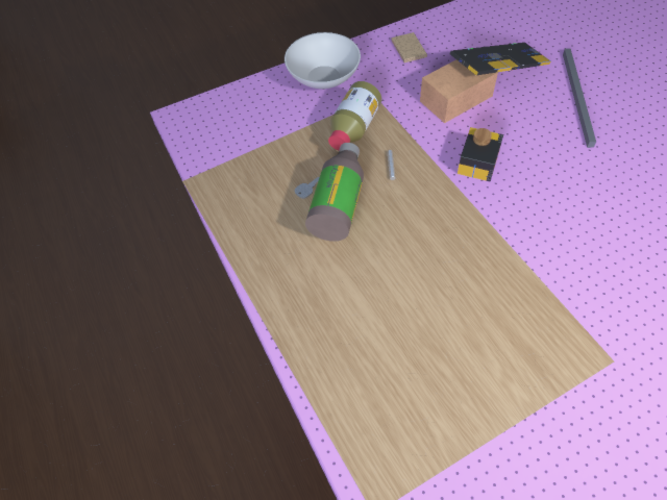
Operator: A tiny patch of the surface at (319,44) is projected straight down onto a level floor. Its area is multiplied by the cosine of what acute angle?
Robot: about 55 degrees
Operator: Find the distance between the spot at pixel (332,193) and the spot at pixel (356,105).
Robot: about 18 centimeters
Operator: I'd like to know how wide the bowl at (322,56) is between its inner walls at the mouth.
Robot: about 12 centimeters
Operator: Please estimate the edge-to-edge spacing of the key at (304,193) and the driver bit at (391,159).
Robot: about 10 centimeters
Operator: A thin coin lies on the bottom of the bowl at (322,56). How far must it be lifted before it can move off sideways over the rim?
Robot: about 4 centimeters
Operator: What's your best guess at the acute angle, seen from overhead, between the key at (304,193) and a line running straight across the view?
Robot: about 43 degrees
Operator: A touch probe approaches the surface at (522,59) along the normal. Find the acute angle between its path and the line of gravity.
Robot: about 22 degrees
